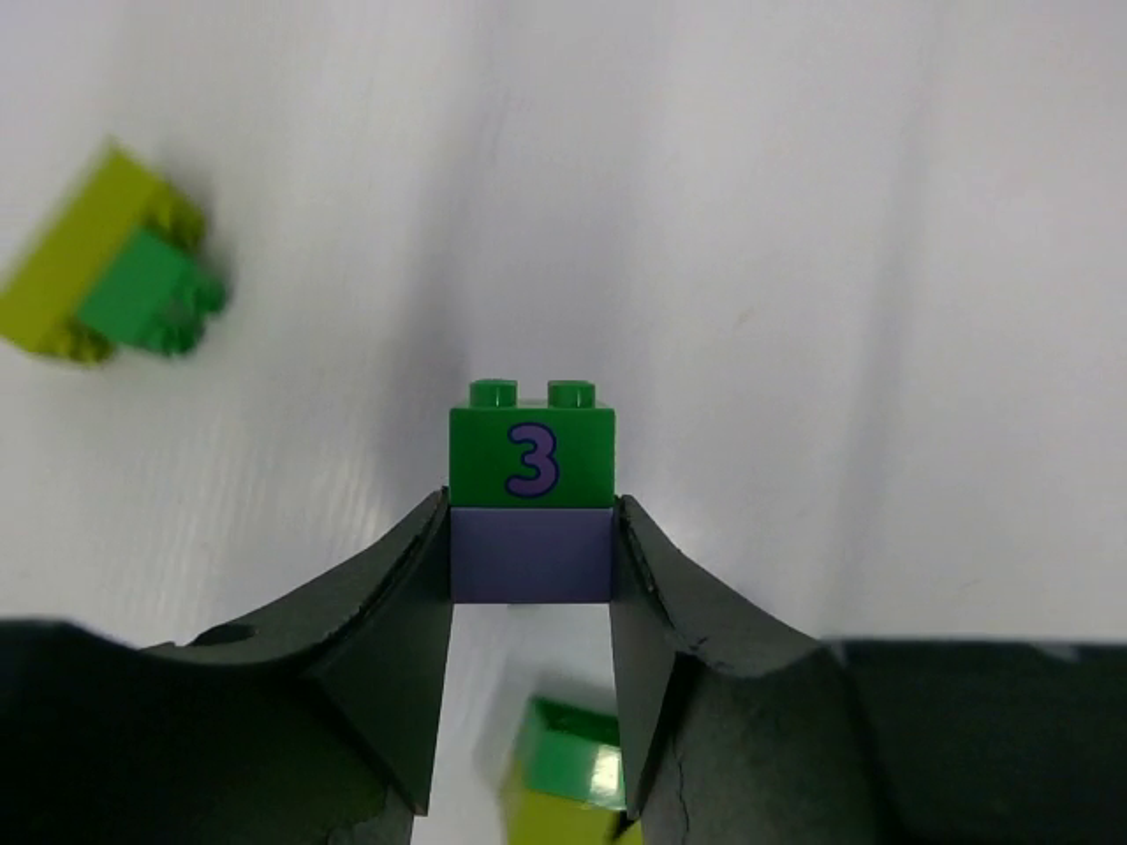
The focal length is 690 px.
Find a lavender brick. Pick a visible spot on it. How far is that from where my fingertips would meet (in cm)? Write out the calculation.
Where the fingertips would meet: pixel (533, 509), depth: about 14.9 cm
Lavender brick: pixel (532, 555), depth: about 13.1 cm
Forward = object depth - fingertip depth = 13.1 - 14.9 = -1.8 cm
Right of the fingertips: about 0.1 cm
Down from the fingertips: about 0.7 cm
Straight-line distance = sqrt(forward^2 + right^2 + down^2) = sqrt((-1.8)^2 + 0.1^2 + 0.7^2) = 1.9 cm
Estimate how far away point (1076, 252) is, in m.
0.298
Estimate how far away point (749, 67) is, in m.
0.274
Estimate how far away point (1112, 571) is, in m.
0.297
